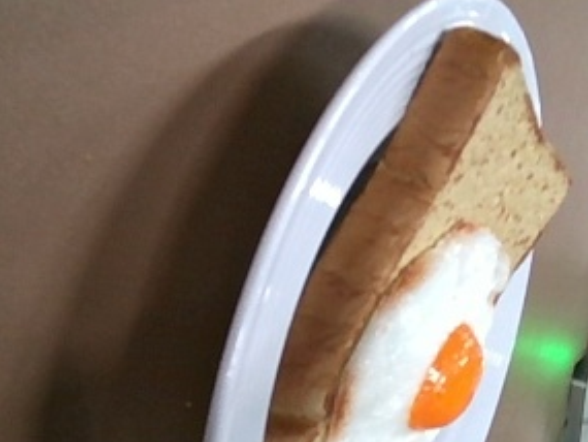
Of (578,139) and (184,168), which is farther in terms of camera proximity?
(578,139)

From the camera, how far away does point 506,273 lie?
0.26m

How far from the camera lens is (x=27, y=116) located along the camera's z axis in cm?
14.2

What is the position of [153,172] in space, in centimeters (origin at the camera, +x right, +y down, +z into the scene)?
(-3.0, -1.0, 17.3)

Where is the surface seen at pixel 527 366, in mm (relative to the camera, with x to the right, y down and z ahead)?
(161, 101, 541)

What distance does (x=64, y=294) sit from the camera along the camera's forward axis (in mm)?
158

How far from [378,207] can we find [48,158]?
0.279 feet

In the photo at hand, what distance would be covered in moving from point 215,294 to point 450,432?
152 millimetres

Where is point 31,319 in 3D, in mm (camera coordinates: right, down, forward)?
(-49, 19, 152)

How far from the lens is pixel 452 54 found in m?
0.20

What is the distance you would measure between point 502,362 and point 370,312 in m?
0.15

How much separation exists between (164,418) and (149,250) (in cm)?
4.5

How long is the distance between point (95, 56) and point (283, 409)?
0.318 feet

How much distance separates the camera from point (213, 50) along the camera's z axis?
182 millimetres

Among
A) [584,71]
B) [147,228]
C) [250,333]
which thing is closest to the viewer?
[250,333]

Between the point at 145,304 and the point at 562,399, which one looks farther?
the point at 562,399

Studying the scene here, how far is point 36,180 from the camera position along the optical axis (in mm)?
147

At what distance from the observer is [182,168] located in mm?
181

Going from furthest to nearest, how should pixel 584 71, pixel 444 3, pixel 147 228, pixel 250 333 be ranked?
pixel 584 71
pixel 444 3
pixel 147 228
pixel 250 333

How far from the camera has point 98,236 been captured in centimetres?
16.3

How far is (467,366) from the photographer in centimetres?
23.2

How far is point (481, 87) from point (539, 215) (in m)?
0.10

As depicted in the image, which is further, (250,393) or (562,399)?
(562,399)
